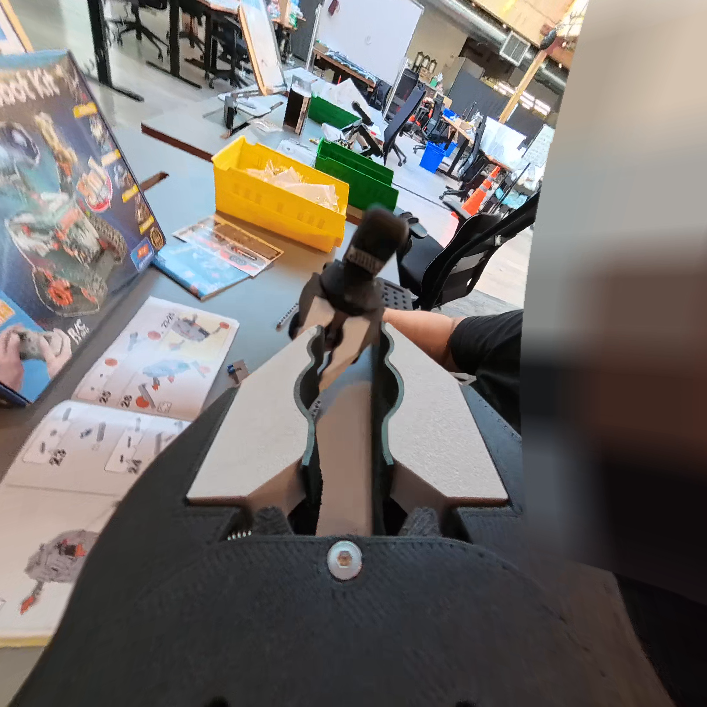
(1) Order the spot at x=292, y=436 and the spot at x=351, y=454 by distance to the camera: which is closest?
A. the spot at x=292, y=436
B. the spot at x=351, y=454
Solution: A.
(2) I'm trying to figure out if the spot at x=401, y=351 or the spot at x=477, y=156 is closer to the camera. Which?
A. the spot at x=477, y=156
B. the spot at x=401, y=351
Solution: B.
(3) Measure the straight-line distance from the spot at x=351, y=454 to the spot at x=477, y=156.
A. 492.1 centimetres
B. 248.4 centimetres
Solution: A.
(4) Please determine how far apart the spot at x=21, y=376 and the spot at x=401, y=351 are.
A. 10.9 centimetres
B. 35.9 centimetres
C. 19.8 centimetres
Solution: B.
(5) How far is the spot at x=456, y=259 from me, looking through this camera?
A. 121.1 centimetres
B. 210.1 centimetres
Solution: A.
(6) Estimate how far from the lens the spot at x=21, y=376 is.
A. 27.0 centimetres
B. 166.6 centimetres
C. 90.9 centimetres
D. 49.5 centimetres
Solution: A.
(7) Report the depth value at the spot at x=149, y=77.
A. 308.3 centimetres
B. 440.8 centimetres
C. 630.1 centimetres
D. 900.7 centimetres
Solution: A.
